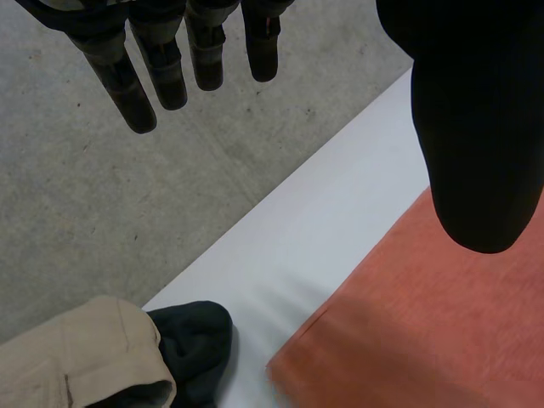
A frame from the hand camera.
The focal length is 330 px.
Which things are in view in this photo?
Black robotic fingers, a reddish cloth, a white surface, beige and dark fabric, and a grey floor.
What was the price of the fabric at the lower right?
The photo cannot show its price.
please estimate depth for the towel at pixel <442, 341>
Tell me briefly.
20.0 cm, roughly.
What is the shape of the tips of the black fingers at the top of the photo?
Rounded.
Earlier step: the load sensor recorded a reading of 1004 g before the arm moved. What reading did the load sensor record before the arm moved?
The load sensor recorded a reading of 1004 g.
